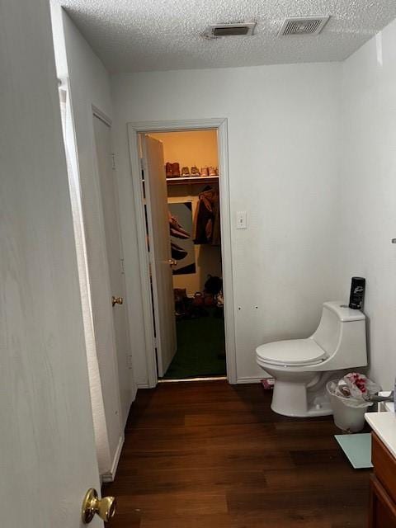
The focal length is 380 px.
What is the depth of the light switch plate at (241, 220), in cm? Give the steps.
Opposite edges: (241, 211), (241, 229)
Physical span ≈ 13.8 cm
Apparent span = 229 - 211 = 18 px
Depth = focal length * physical span / apparent span = 380 * 13.8 / 18 = 291.3 cm
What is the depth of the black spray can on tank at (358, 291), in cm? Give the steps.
Opposite edges: (359, 276), (355, 309)
Physical span ≈ 23.0 cm
Apparent span = sqrt((359 - 355)^2 + (309 - 276)^2) = 33 px
Depth = focal length * physical span / apparent span = 380 * 23.0 / 33 = 264.8 cm
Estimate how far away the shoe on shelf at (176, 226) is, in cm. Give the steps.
Opposite edges: (169, 213), (189, 238)
Physical span ≈ 42.6 cm
Apparent span = sqrt((189 - 169)^2 + (238 - 213)^2) = 32 px
Depth = focal length * physical span / apparent span = 380 * 42.6 / 32 = 505.9 cm
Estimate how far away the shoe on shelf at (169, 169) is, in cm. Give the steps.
Opposite edges: (168, 162), (169, 178)
Physical span ≈ 20.1 cm
Apparent span = sqrt((169 - 168)^2 + (178 - 162)^2) = 16 px
Depth = focal length * physical span / apparent span = 380 * 20.1 / 16 = 477.4 cm
